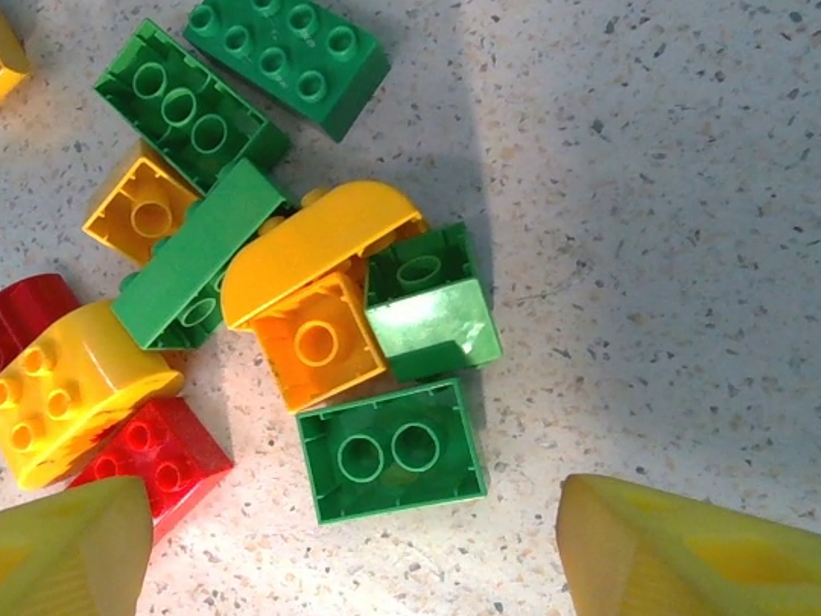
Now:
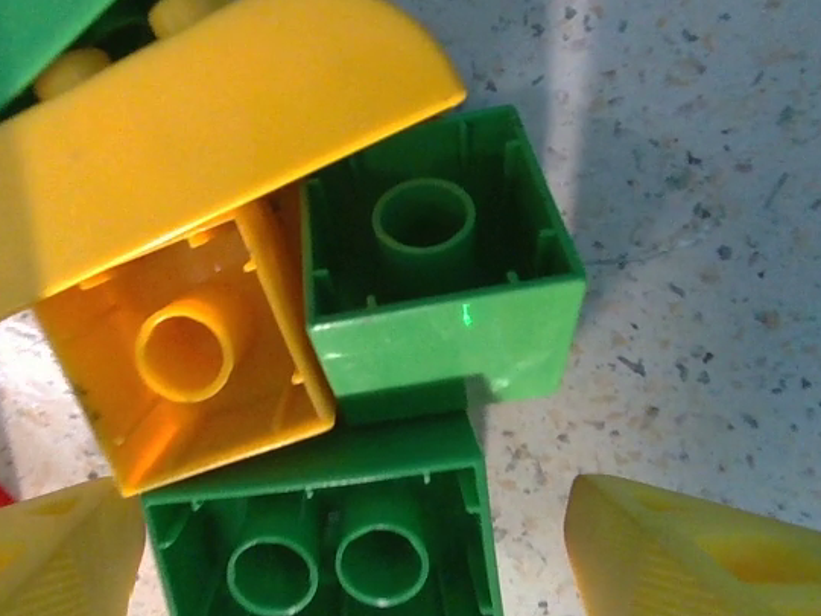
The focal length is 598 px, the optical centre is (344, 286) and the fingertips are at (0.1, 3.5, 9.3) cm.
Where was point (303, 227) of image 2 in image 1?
[365, 278]
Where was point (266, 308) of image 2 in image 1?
[354, 322]
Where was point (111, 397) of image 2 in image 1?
[284, 366]
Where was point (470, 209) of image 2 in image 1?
[437, 263]
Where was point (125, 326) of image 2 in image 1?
[290, 334]
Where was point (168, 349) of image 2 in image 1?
[309, 341]
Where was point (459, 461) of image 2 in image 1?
[445, 382]
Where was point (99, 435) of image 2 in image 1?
[278, 384]
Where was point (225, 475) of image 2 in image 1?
[335, 401]
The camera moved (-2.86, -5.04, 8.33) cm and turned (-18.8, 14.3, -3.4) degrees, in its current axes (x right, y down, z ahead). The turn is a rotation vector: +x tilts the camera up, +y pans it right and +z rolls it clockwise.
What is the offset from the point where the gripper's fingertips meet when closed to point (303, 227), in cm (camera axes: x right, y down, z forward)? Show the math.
Same point in image 1: (365, 278)
Lens distortion: small
Corrected for the turn = (365, 278) rotated by (18.8, -14.3, 3.4) degrees = (216, 66)
Shift in y = 66 − 227 = -161 px
Pixels from centre = 66 − 286 = -220 px
Depth = (focal length × move down − pixels from centre × move ahead) / shift = (598 × (-5.04) − (-220) × 8.33) / (-161) = (-3013.92 − (-1832.6)) / (-161) = -1181.32 / (-161) = 7.3 cm
Right of the camera = (x − centre x) × depth / focal length = (303 − 344) × 7.3 / 598 = -0.5 cm
Down from the camera = (y − centre y) × depth / focal length = (227 − 286) × 7.3 / 598 = -0.7 cm
Offset = (right, down, depth) − fingertips = (-0.5, -0.7, 7.3) − (0.1, 3.5, 9.3) = (-0.6, -4.2, -2.0) cm
Between the fingers? no
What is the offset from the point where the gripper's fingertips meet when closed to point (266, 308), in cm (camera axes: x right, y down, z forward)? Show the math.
Same point in image 1: (354, 322)
Lens distortion: small
Corrected for the turn = (354, 322) rotated by (18.8, -14.3, 3.4) degrees = (202, 115)
Shift in y = 115 − 308 = -193 px
Pixels from centre = 115 − 286 = -171 px
Depth = (focal length × move down − pixels from centre × move ahead) / shift = (598 × (-5.04) − (-171) × 8.33) / (-193) = (-3013.92 − (-1424.43)) / (-193) = -1589.49 / (-193) = 8.2 cm
Right of the camera = (x − centre x) × depth / focal length = (266 − 344) × 8.2 / 598 = -1.1 cm
Down from the camera = (y − centre y) × depth / focal length = (308 − 286) × 8.2 / 598 = 0.3 cm
Offset = (right, down, depth) − fingertips = (-1.1, 0.3, 8.2) − (0.1, 3.5, 9.3) = (-1.2, -3.2, -1.1) cm
Between the fingers? no
